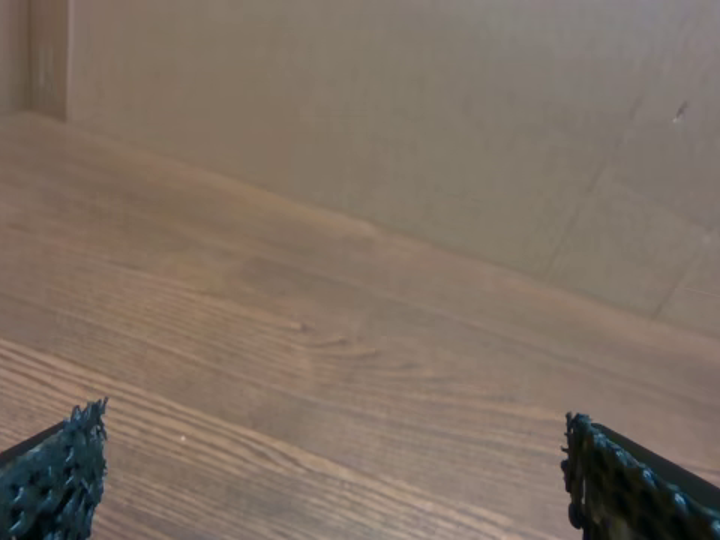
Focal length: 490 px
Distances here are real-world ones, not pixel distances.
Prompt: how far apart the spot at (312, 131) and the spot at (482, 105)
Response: 0.201m

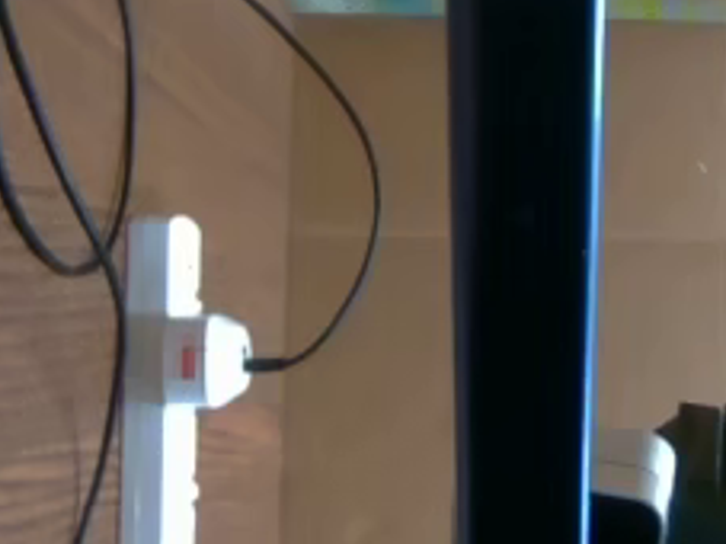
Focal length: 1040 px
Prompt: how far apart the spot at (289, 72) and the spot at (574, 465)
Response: 0.943m

